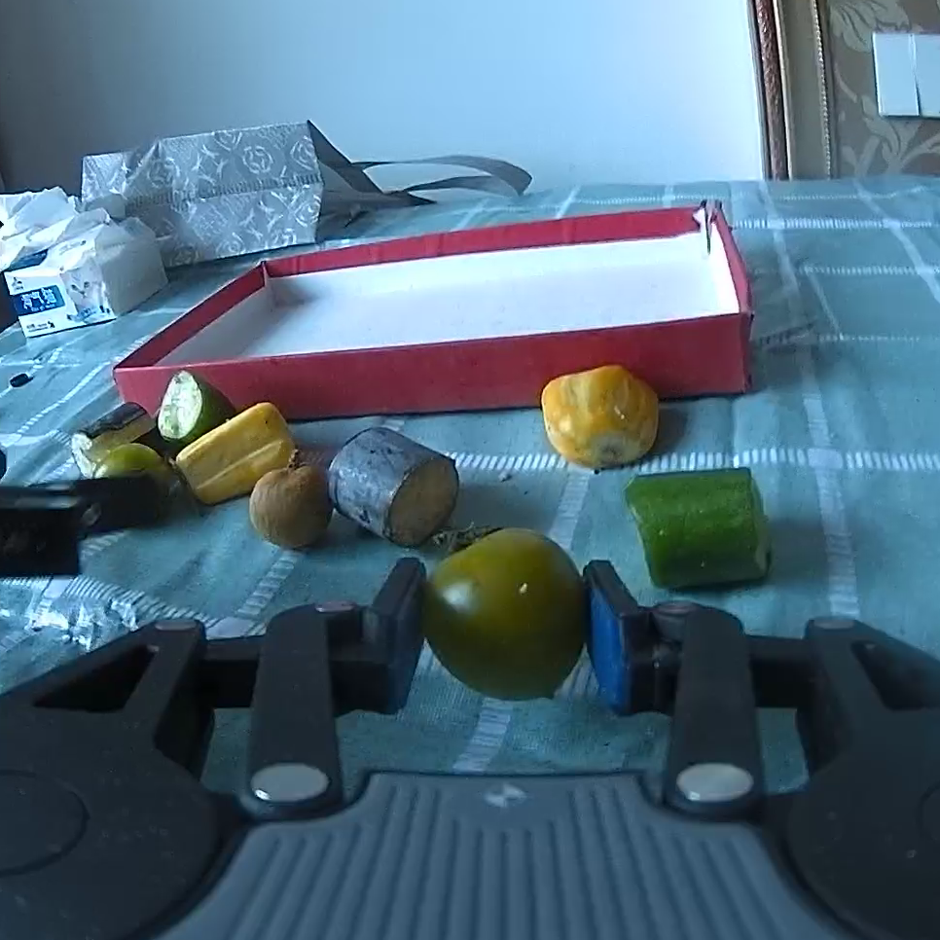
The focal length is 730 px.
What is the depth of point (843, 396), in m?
0.273
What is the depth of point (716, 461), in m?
0.248
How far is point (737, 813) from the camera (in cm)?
5.3
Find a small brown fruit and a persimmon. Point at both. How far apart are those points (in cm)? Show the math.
Small brown fruit: at (291, 507), depth ≈ 23.2 cm
Persimmon: at (505, 614), depth ≈ 11.7 cm
Offset across the image ≈ 7.0 cm
Depth offset = 23.2 - 11.7 = 11.5 cm
Distance = √(offset across the image² + depth offset²) = √(7.0² + 11.5²) = 13.5 cm
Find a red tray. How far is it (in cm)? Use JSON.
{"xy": [432, 374], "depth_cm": 30.1}
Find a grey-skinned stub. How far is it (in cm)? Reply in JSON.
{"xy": [393, 497], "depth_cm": 21.8}
